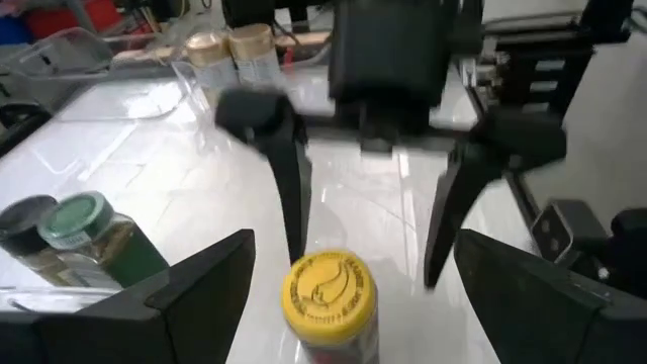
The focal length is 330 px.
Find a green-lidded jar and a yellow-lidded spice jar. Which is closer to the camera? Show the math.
Green-lidded jar: at (113, 258), depth ~ 24.5 cm
Yellow-lidded spice jar: at (329, 296), depth ~ 16.1 cm
Depths: 16.1 < 24.5
Answer: yellow-lidded spice jar
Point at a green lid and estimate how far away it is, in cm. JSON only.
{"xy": [77, 220], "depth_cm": 22.5}
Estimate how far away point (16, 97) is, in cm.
57.0
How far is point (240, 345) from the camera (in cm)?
25.9
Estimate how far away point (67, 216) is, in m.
0.228
